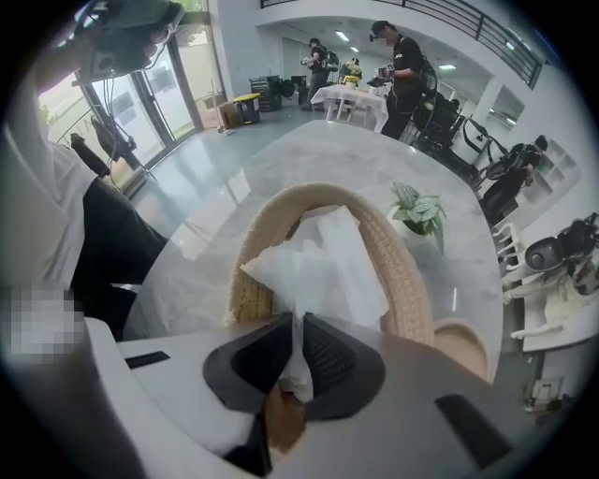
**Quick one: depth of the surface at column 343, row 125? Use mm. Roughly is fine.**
375 mm

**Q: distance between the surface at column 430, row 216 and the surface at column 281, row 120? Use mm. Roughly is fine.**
3110 mm

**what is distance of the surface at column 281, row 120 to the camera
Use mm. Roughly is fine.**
2166 mm

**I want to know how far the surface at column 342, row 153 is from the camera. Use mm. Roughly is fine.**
287 mm

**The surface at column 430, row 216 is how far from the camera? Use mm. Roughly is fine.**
116 mm

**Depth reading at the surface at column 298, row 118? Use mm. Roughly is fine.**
2231 mm

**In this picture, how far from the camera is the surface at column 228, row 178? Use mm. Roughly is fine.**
249 mm

